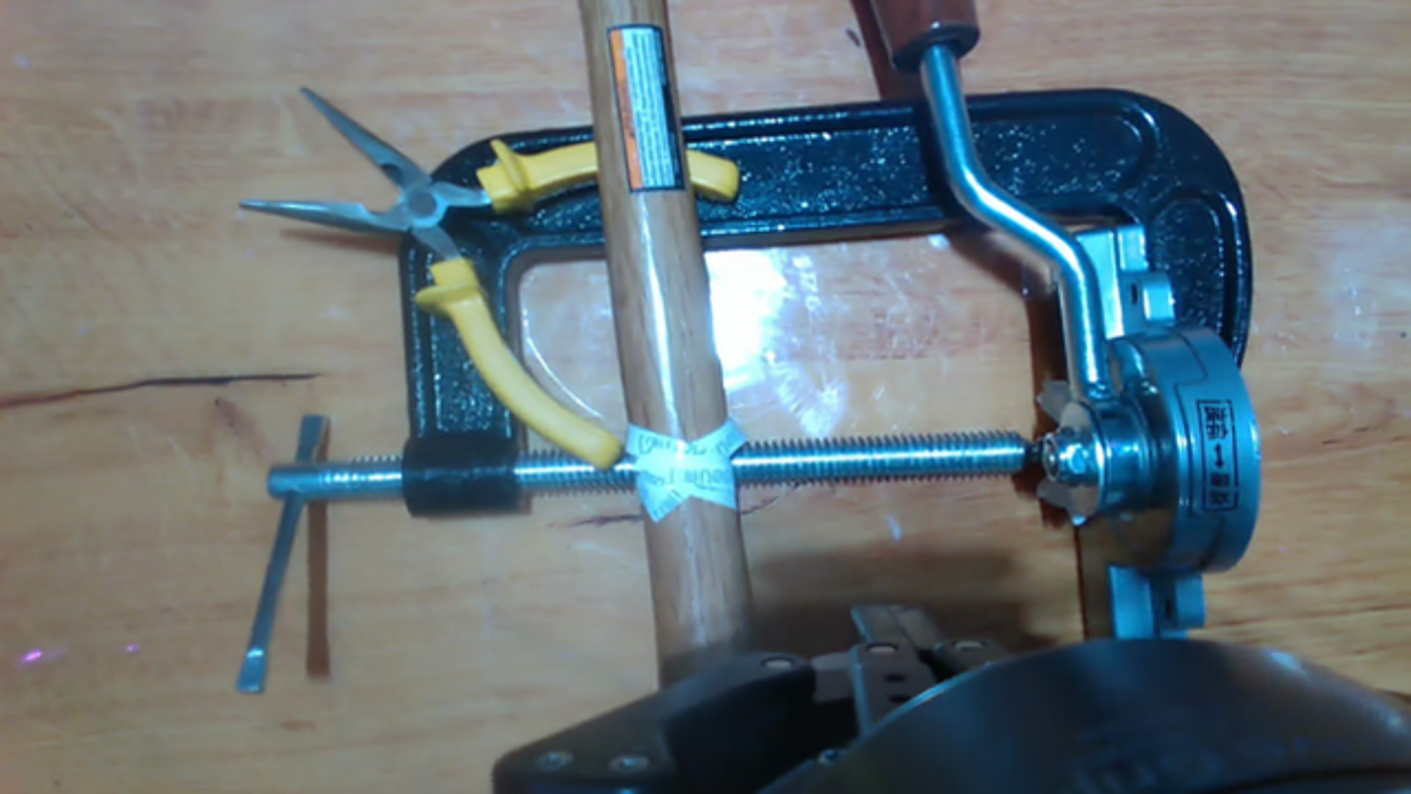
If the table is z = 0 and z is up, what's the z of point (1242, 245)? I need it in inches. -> 0.7
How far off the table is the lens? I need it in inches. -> 14.4
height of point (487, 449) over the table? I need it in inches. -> 0.9
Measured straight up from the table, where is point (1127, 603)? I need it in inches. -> 1.3
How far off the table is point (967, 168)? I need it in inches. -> 1.9
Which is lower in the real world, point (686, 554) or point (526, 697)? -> point (526, 697)
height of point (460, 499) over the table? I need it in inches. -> 0.9
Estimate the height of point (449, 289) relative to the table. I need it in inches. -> 1.7
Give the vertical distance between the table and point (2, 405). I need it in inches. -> 0.0
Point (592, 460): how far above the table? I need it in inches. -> 1.3
